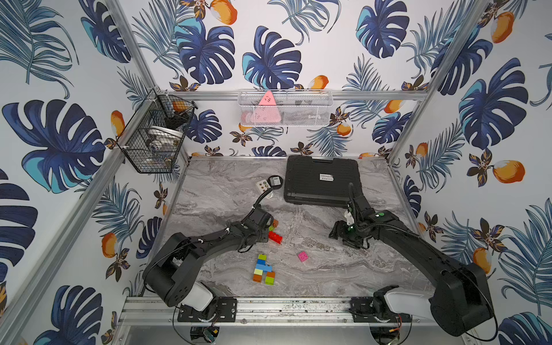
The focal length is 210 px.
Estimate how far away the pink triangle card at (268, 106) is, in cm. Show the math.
Opposite edges: (268, 90), (268, 122)
Physical span ≈ 13.5 cm
Apparent span = 122 − 90 = 32 px
Distance from the camera = focal length × physical span / apparent span = 210 × 13.5 / 32 = 88.6 cm
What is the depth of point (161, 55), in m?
0.837
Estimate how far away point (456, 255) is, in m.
0.811
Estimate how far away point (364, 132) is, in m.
1.135
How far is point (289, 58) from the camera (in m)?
0.843
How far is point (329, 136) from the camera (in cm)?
116.4
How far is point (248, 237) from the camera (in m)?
0.661
